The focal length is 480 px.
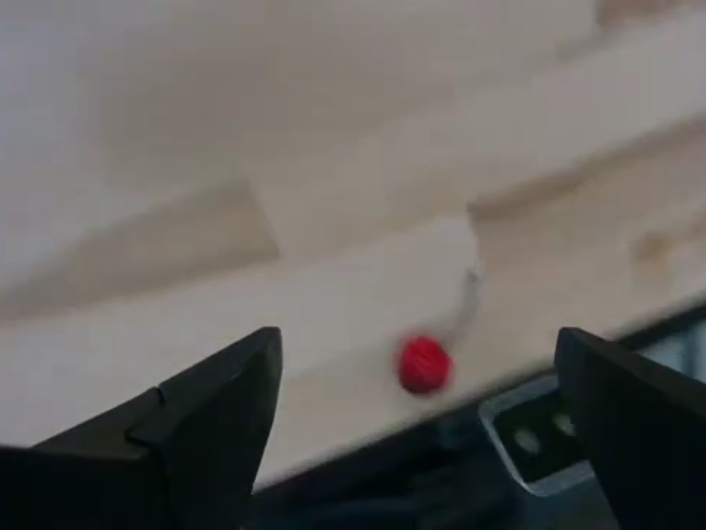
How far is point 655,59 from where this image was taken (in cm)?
15.8

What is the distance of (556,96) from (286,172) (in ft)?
0.311

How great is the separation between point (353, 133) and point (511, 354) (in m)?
0.121

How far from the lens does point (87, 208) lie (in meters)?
0.147

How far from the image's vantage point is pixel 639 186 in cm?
18.0

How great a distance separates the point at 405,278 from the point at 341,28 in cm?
8.7

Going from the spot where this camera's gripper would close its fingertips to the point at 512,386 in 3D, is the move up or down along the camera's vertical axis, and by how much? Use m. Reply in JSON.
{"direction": "down", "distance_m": 0.034}

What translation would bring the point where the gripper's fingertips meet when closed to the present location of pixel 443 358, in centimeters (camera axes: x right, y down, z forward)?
(1.9, 1.8, 8.4)

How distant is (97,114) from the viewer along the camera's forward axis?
13.6 cm

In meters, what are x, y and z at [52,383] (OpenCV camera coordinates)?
(-0.104, 0.041, 0.171)

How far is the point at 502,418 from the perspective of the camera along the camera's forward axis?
206 millimetres

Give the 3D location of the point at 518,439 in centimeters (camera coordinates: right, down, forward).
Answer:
(7.2, 7.5, 20.0)

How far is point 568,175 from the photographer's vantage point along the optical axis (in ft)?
0.565

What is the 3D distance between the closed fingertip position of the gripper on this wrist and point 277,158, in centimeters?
7.9

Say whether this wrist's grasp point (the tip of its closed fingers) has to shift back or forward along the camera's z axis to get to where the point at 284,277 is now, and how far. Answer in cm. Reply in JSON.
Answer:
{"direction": "forward", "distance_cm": 6.1}

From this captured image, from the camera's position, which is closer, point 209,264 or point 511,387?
point 209,264

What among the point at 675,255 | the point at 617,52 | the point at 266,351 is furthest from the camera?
the point at 675,255

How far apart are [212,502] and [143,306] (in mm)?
105

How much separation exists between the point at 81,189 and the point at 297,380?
100mm

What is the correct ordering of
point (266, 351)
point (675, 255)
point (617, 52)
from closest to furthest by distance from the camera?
point (266, 351) → point (617, 52) → point (675, 255)

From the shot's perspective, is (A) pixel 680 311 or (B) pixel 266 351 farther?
(A) pixel 680 311

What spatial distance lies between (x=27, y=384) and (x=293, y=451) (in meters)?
0.102

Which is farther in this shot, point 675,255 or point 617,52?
point 675,255

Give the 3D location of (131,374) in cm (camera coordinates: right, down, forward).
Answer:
(-7.9, 3.9, 17.5)

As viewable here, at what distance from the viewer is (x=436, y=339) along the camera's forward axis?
19.5cm

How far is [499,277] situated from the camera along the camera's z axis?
0.187 meters

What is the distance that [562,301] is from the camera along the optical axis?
19.9 centimetres
